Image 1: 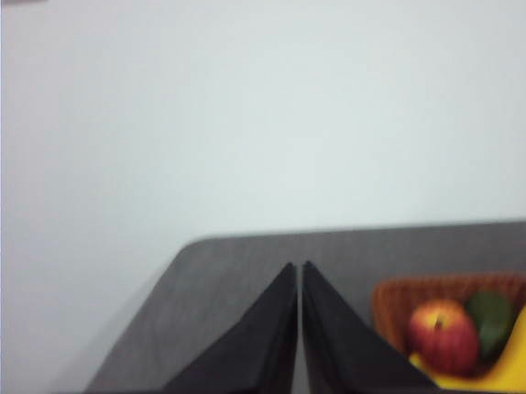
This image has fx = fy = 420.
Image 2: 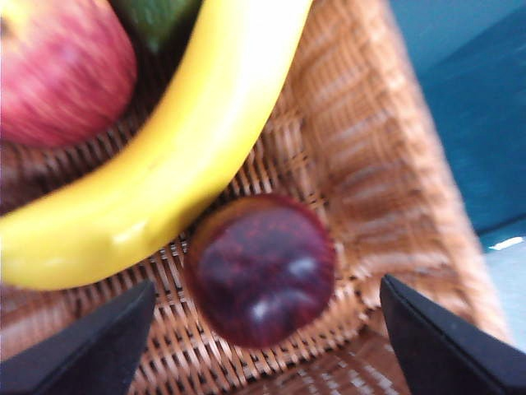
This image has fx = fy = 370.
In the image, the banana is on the left.
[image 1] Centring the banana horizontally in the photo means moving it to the left.
